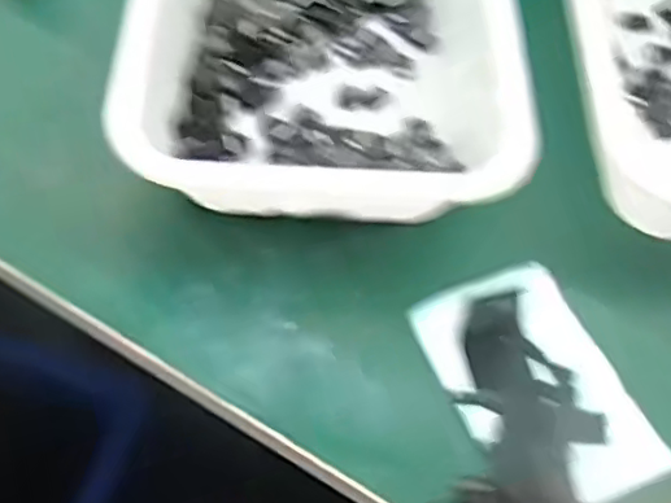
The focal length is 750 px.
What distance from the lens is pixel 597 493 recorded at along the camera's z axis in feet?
1.104

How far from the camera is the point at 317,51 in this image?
1.390 feet

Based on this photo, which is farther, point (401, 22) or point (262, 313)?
point (401, 22)

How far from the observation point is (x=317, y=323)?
0.340 meters

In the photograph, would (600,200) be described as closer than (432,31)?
Yes

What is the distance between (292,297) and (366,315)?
35mm

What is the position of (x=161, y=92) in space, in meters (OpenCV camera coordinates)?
(-0.089, -0.081, 0.372)

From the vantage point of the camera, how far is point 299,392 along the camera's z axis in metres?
0.326

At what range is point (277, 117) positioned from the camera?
400mm

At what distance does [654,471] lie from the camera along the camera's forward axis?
0.330 m

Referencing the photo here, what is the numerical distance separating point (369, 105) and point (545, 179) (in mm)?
101

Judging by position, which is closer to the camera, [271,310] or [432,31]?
[271,310]

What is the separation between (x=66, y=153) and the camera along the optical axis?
0.384 meters

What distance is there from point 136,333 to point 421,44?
0.233 m

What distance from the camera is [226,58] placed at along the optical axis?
0.407 metres

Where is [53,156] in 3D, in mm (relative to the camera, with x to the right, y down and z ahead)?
(-148, -50, 383)

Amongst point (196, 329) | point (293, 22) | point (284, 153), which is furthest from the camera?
point (293, 22)

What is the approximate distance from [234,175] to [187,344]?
79mm

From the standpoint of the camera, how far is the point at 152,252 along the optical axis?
0.354m

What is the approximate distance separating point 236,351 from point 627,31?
301mm

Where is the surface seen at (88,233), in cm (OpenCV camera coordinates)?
(-12.0, -0.8, 35.7)

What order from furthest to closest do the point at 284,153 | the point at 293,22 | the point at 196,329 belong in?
1. the point at 293,22
2. the point at 284,153
3. the point at 196,329

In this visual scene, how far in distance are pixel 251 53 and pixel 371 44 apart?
0.233ft
